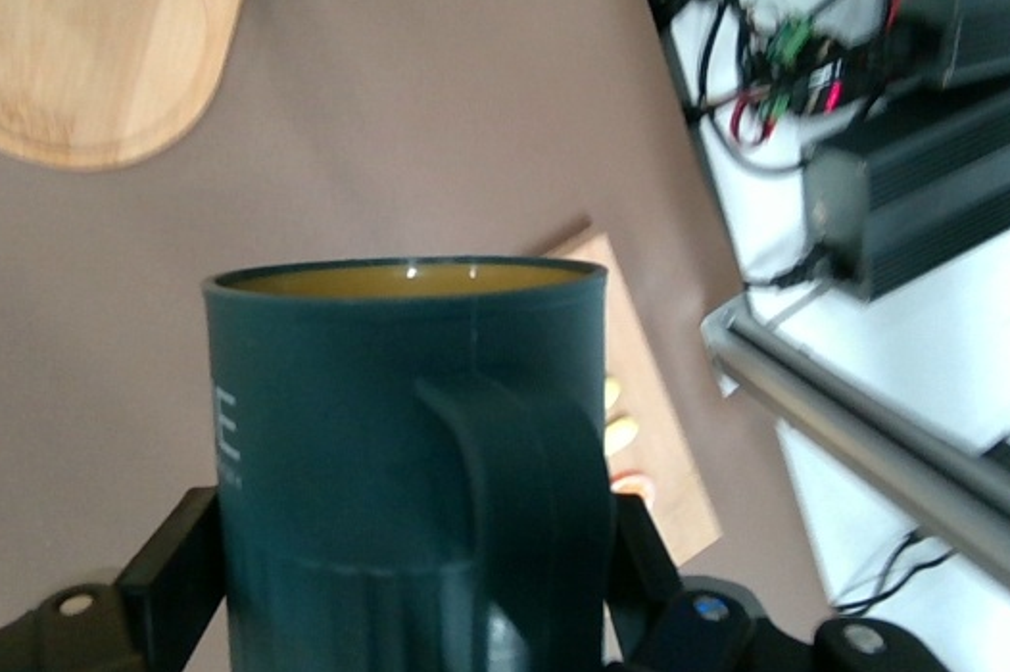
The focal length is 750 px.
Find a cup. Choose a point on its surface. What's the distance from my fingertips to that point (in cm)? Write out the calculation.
Where the fingertips would meet: pixel (414, 543), depth ≈ 16.4 cm
Cup: pixel (409, 406), depth ≈ 9.9 cm
Ahead = object depth − fingertip depth = 9.9 − 16.4 = -6.5 cm
Right of the fingertips ≈ 0.4 cm
Down from the fingertips ≈ -4.3 cm
Distance = √(ahead² + right² + down²) = √((-6.5)² + 0.4² + (-4.3)²) = 7.8 cm
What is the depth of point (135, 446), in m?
0.428
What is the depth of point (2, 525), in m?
0.416
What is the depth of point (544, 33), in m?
0.426
